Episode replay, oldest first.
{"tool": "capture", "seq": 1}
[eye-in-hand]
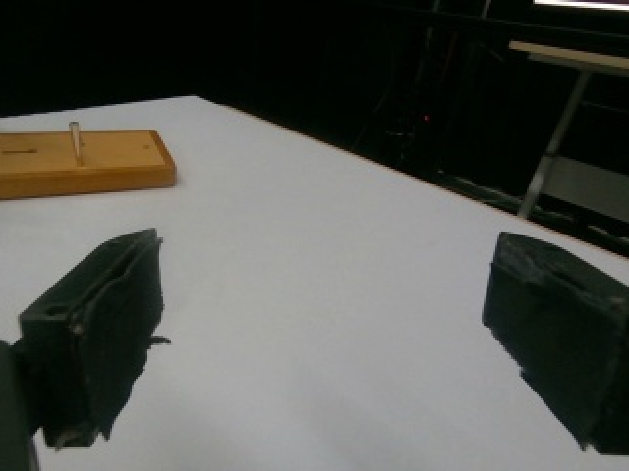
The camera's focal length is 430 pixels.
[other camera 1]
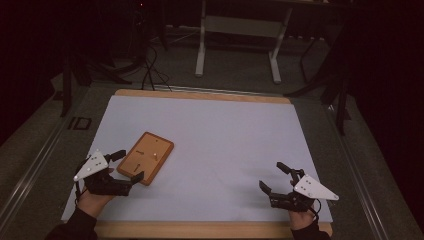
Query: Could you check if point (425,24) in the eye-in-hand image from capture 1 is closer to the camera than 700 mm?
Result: No
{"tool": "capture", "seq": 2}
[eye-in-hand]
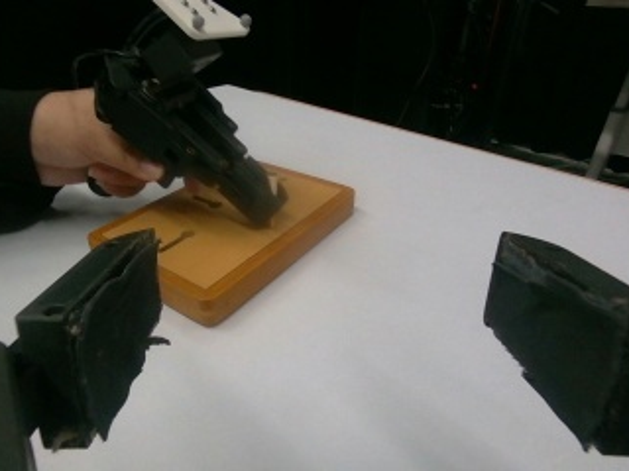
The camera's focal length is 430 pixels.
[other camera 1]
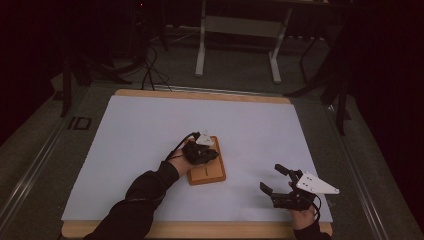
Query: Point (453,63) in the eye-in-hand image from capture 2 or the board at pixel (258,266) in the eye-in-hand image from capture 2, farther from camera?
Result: Point (453,63) in the eye-in-hand image from capture 2
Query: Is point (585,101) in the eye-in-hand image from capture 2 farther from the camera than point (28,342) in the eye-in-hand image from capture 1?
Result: Yes
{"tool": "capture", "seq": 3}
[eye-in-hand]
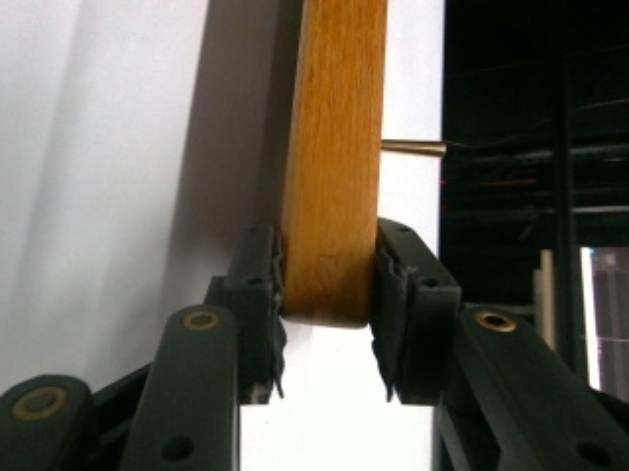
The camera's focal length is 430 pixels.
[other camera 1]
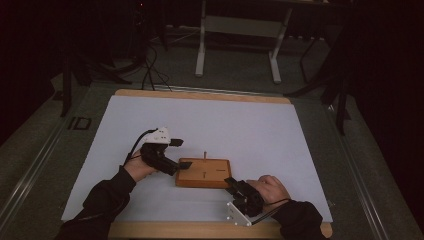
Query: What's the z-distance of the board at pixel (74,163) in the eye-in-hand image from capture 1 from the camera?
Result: 377 mm
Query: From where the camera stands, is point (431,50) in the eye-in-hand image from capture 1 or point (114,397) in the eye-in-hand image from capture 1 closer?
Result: Point (114,397) in the eye-in-hand image from capture 1
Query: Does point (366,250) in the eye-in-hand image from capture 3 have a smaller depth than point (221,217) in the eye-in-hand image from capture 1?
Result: Yes
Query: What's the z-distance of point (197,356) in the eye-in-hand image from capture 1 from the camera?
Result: 237 mm
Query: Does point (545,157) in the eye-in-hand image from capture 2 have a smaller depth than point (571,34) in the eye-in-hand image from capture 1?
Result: No
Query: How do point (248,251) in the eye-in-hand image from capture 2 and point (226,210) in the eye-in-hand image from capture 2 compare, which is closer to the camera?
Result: Point (248,251) in the eye-in-hand image from capture 2
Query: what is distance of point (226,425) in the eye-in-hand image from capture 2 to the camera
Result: 190 mm
